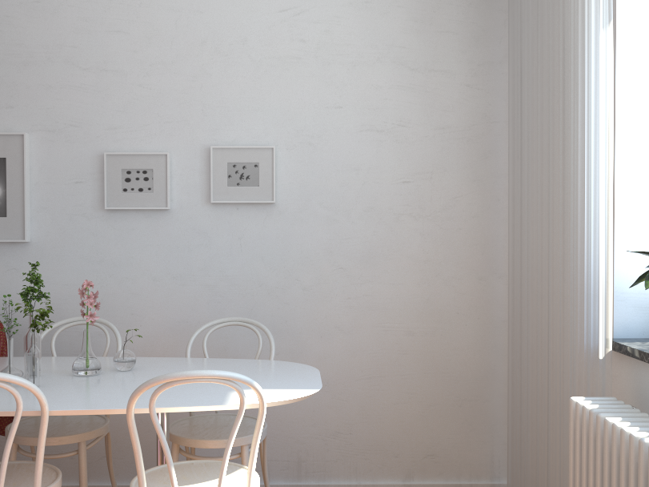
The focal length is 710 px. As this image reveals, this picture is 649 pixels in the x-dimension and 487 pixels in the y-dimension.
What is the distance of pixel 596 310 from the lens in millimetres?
2379

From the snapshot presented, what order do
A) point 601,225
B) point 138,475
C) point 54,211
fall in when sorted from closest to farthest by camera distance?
point 138,475 < point 601,225 < point 54,211

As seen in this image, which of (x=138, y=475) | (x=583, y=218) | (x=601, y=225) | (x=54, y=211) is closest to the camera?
(x=138, y=475)

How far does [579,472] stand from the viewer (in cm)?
216

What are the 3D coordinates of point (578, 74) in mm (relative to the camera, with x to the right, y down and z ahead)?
(891, -592, 2534)

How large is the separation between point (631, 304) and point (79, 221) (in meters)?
2.46

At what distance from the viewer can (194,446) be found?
2.65 meters

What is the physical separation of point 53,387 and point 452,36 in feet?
7.96

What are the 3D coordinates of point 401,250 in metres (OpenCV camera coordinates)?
(0.38, 0.03, 3.50)

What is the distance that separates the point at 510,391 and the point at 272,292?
47.6 inches

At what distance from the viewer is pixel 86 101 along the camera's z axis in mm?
3423

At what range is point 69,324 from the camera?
10.3 feet

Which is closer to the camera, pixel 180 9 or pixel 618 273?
pixel 618 273

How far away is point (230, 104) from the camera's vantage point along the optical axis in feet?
11.3

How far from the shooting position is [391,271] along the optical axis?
11.5 ft

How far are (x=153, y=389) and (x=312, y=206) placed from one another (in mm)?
1419

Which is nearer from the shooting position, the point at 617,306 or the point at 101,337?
the point at 617,306

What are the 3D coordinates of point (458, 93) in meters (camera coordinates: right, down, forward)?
(0.66, -0.73, 3.50)

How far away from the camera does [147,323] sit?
345cm

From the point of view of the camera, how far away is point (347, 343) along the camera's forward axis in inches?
137

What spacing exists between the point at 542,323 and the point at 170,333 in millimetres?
1737

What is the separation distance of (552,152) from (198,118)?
1664mm
